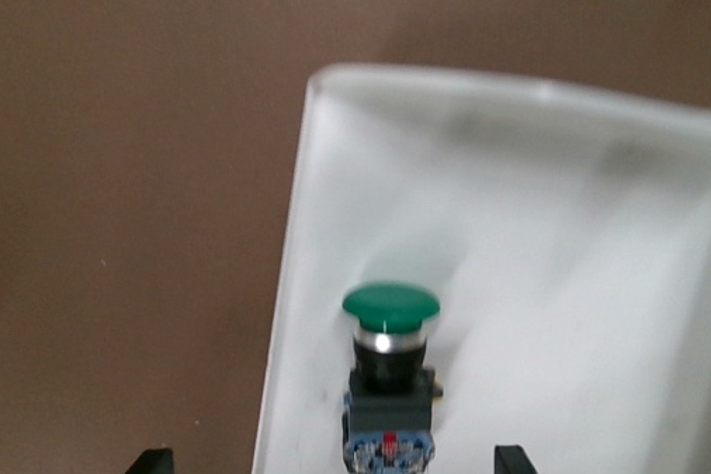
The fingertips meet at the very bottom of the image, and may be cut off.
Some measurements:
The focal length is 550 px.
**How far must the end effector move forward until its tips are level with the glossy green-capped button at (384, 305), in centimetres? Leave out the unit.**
6

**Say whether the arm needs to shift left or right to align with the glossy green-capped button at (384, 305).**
right

